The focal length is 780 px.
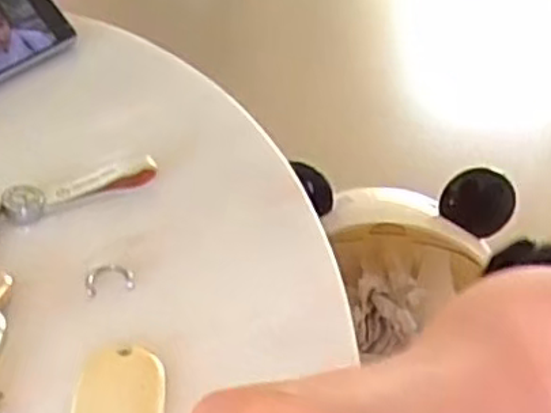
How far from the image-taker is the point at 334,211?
2.336 ft

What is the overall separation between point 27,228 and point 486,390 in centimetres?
31.9

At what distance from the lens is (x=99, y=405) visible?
335mm

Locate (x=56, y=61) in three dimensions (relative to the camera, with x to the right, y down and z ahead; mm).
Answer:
(-170, -112, 603)

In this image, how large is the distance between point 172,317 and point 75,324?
0.047m

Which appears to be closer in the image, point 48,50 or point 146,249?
point 146,249

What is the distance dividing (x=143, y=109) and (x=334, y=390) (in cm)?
42.0

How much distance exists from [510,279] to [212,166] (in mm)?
290

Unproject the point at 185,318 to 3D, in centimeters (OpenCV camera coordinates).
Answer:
(-4.5, 5.6, 38.8)

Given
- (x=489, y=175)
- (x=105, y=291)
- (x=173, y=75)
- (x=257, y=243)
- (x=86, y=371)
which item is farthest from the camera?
(x=489, y=175)

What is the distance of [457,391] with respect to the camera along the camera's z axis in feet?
0.616

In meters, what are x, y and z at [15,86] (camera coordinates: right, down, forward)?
(-0.187, -0.087, 0.559)

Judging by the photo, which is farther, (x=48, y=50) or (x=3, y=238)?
(x=48, y=50)

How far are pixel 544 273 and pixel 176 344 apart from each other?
18.9cm

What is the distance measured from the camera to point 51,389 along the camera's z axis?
342mm

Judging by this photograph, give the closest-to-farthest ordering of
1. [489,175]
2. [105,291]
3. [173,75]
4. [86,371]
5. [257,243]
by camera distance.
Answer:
[86,371] < [105,291] < [257,243] < [173,75] < [489,175]

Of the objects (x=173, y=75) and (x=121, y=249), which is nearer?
(x=121, y=249)

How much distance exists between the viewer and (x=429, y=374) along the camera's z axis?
19.3cm

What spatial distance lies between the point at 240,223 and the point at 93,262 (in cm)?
9.1

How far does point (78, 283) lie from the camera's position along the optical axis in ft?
1.314

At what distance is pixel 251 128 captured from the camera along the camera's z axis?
0.540 meters

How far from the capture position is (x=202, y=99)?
1.878ft

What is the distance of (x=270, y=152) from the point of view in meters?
0.513
